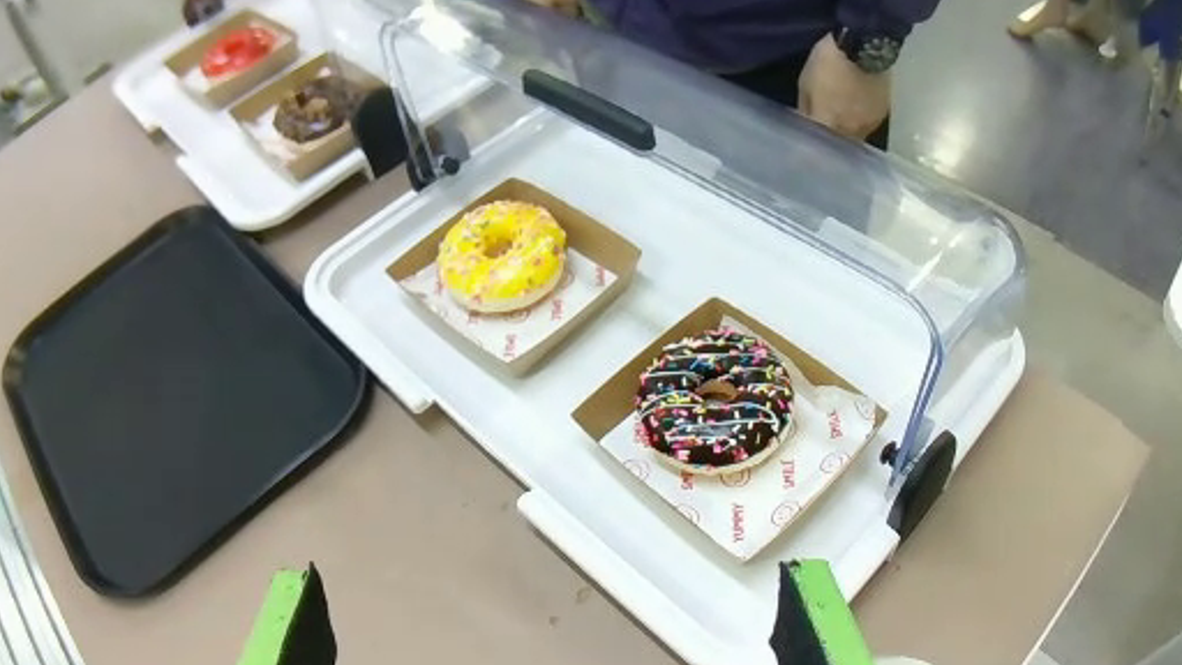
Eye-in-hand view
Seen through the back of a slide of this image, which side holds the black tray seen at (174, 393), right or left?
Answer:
right
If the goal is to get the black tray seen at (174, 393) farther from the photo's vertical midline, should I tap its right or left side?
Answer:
right
